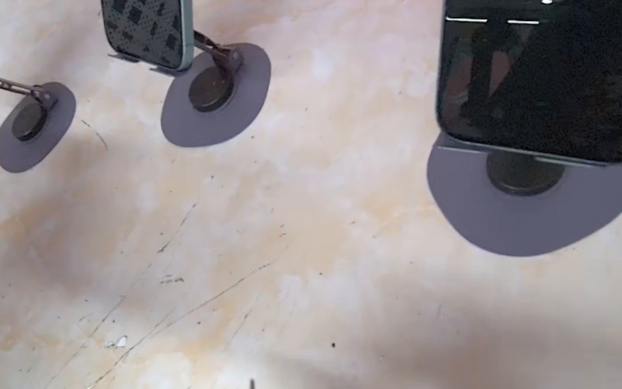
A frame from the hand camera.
Operator: distance from camera to the spot at pixel (435, 239)?
Robot: Close to 0.239 m.
Operator: distance camera the spot at pixel (129, 239)
Robot: It's 0.296 m away.
Operator: What's the distance between the spot at pixel (273, 370) and the spot at pixel (36, 17)?
Robot: Straight line: 0.437 m.
Operator: Tell me the distance from the camera to the spot at pixel (398, 30).
Robot: Its depth is about 0.314 m.
Operator: Tell me the distance from the viewpoint to the spot at pixel (340, 91).
Robot: Its depth is about 0.304 m.
Operator: Estimate depth: the spot at pixel (273, 370).
Robot: The camera is 0.227 m from the spot at pixel (273, 370).
Operator: The spot at pixel (36, 17) — depth?
Robot: It's 0.476 m away.
